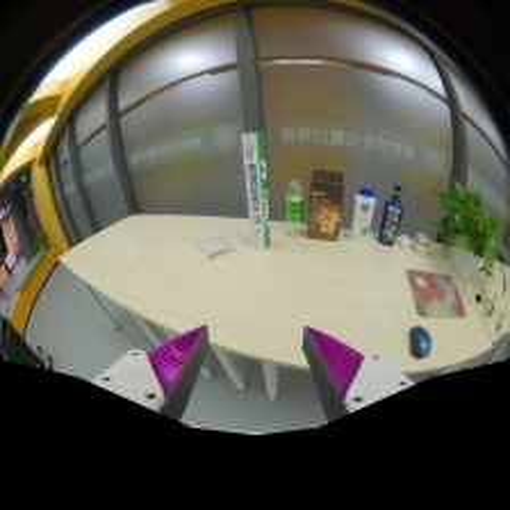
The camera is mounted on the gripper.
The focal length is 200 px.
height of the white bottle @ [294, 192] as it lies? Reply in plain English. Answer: The white bottle @ [294, 192] stands 21 cm high.
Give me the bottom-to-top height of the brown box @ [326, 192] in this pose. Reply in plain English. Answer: In this pose, the height of the brown box @ [326, 192] is 24 cm.
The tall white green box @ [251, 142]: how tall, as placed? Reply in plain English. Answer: As it sits, the tall white green box @ [251, 142] is 37 cm tall.
